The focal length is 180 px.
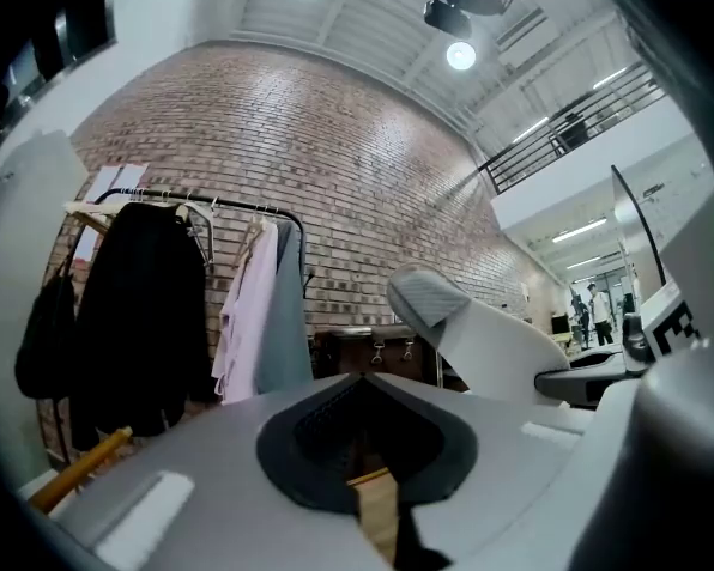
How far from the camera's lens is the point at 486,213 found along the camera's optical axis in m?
2.316

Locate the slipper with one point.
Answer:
(484,336)

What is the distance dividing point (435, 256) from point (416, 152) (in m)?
1.414

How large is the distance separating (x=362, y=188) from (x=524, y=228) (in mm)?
3004

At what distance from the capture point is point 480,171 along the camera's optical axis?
9.759 feet

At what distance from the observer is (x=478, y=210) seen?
2170 millimetres

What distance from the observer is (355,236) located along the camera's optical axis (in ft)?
3.560

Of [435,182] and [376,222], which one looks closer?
[376,222]

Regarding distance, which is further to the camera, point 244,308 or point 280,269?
point 280,269

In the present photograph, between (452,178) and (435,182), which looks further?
(452,178)

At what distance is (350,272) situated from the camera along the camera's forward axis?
1.008m

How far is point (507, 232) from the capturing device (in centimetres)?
250.3

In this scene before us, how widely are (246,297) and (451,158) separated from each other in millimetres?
3280

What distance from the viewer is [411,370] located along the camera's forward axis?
51.7 cm

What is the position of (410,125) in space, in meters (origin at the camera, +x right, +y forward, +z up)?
(0.751, 2.045, 2.333)

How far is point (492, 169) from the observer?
2907 millimetres

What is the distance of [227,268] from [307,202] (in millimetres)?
574

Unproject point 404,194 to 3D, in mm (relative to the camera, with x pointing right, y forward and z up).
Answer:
(403, 1429, 786)
